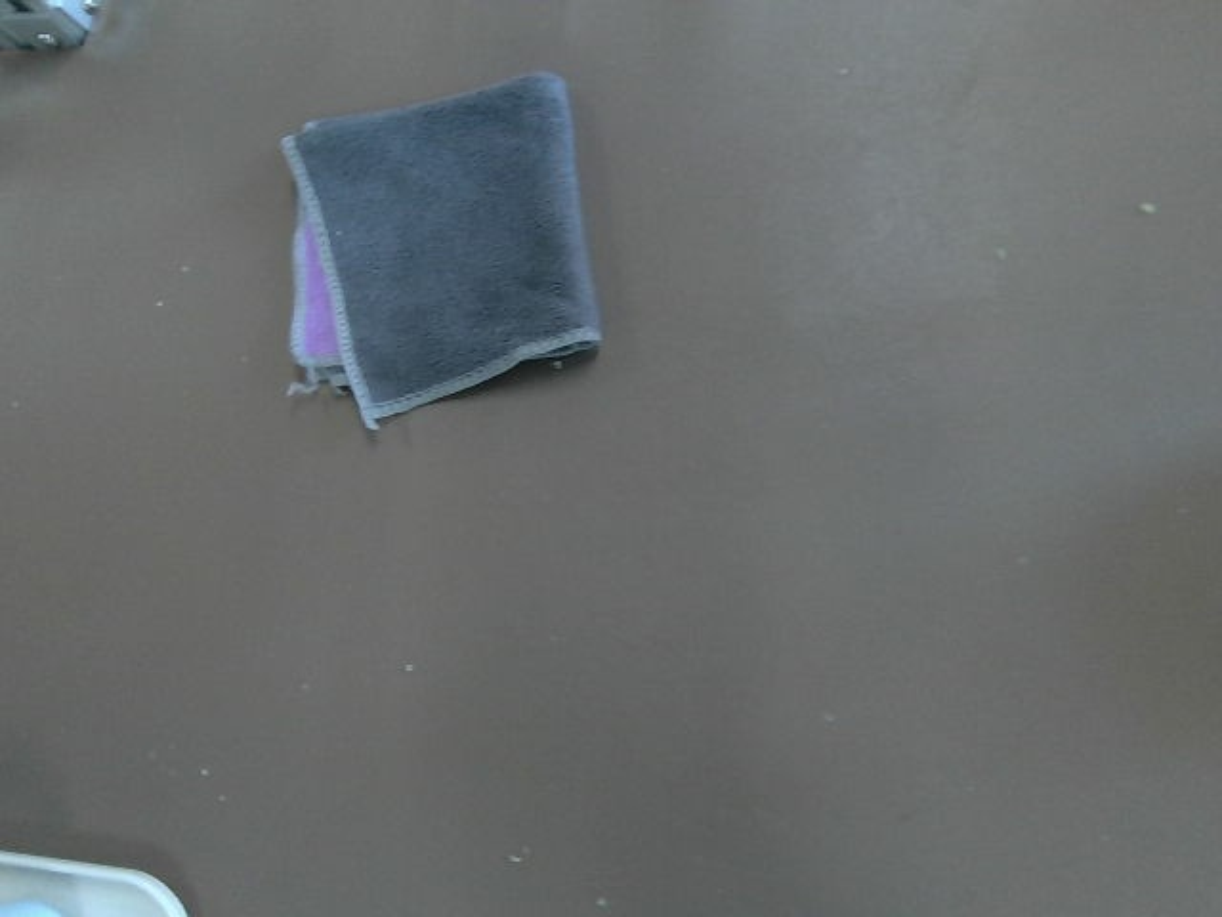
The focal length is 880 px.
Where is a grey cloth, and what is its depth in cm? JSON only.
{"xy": [440, 205], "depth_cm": 37.5}
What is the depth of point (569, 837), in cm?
33.5
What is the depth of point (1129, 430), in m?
0.329
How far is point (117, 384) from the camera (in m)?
0.396
